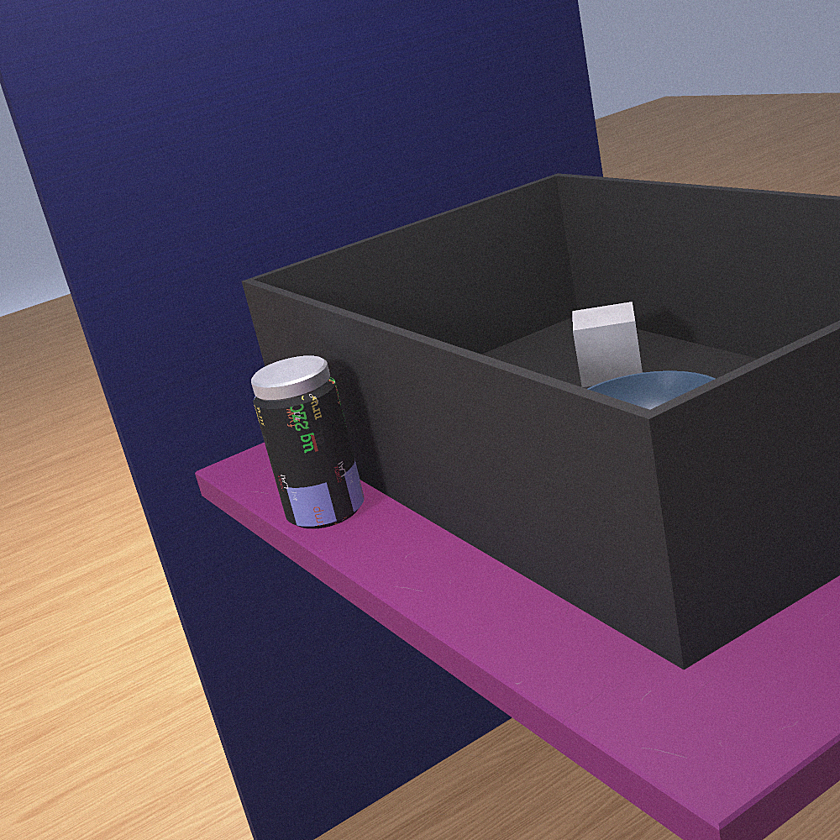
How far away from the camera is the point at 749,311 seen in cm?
109.9

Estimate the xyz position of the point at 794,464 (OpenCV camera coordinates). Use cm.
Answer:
(23.2, 2.7, 70.5)

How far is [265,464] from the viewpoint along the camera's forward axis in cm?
113.2

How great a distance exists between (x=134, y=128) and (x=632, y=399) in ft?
2.058

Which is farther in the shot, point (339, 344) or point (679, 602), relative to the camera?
point (339, 344)

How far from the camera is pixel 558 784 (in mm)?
1599

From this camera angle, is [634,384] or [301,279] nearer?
[634,384]

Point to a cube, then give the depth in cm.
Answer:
(606, 343), 111.7 cm

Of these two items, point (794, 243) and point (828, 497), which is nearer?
point (828, 497)

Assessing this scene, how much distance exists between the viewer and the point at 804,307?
3.404ft

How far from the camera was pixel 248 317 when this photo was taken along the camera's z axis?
1371 millimetres

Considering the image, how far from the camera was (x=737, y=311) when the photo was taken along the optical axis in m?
1.114

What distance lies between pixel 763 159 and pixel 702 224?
13.206 ft

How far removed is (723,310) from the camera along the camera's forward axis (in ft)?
3.709

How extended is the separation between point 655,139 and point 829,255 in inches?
196.08

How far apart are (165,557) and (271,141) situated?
515mm

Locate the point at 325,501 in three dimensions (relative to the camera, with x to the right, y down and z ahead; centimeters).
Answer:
(-8.0, 6.9, 96.1)

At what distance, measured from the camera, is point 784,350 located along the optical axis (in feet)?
2.242
